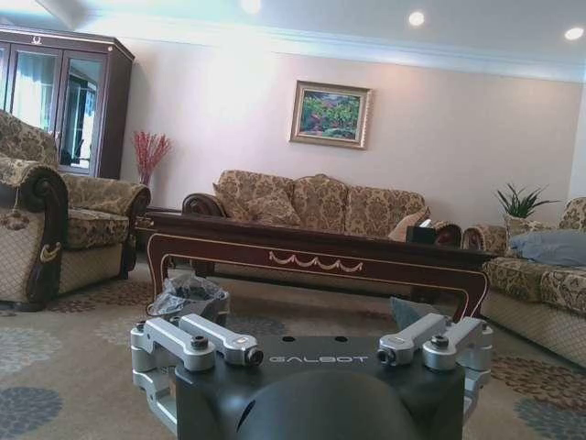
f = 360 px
dist the wall at x=331, y=114 to the spot at pixel x=461, y=47? I need it in m. A rough figure will do. Digits only.
=> 1.5
Estimate the camera's range to the spot at pixel x=450, y=269. I need it in m. A rough figure will do. Digits only.
=> 1.7
Estimate the camera's range to the spot at pixel x=79, y=413. I need it in m. A rough figure will do. Digits only.
=> 0.9
Would you say the spot at pixel x=236, y=80 or the spot at pixel x=92, y=286 is farther from the camera?
=> spot at pixel x=236, y=80
How far is it from the spot at pixel x=92, y=286 over to the spot at pixel x=450, y=269? I need it in m. A rough figure will do. Digits only.
=> 2.0
Determine whether the wall at x=331, y=114 is positioned at a distance of less than 2m from the camera. True or false?
=> false
I want to know how far the spot at pixel x=494, y=82 is from the spot at pixel x=79, y=413. I need it in m. A rough figure will do. Digits only.
=> 4.4
